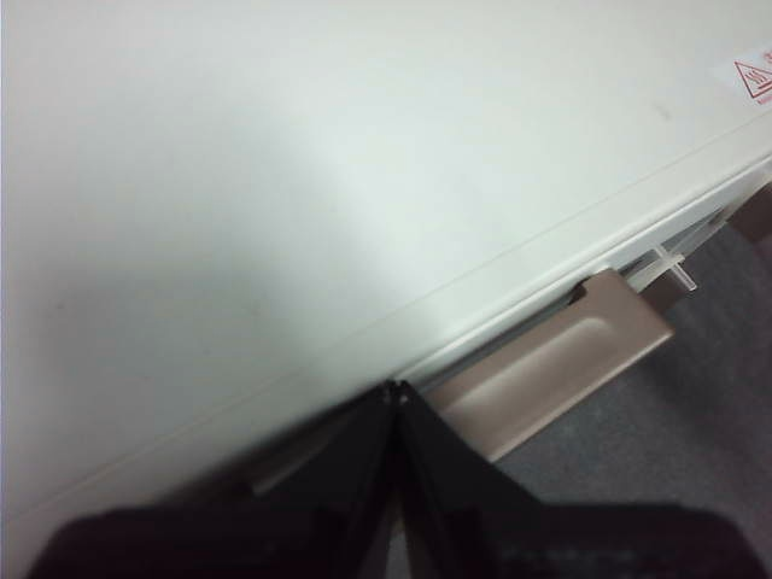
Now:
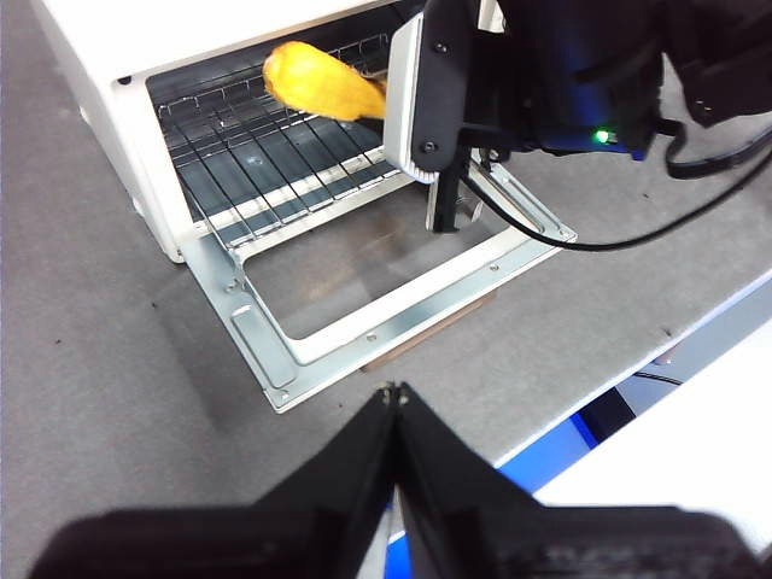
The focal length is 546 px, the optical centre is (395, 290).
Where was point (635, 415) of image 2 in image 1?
out of view
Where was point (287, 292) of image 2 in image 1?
out of view
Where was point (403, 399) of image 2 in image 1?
on the gripper
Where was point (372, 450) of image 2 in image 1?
on the gripper
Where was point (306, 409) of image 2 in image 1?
out of view
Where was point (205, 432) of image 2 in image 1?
out of view
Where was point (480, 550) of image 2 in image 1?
on the gripper
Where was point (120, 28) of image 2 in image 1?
out of view
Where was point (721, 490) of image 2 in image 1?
out of view
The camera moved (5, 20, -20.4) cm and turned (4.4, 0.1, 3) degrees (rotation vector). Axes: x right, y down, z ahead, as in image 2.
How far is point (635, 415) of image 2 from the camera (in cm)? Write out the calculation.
In image 1: out of view, so can't triangulate
Depth by eye ≈ 44.3 cm
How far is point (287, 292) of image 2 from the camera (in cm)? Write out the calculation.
In image 1: out of view, so can't triangulate
Depth by eye ≈ 46.4 cm
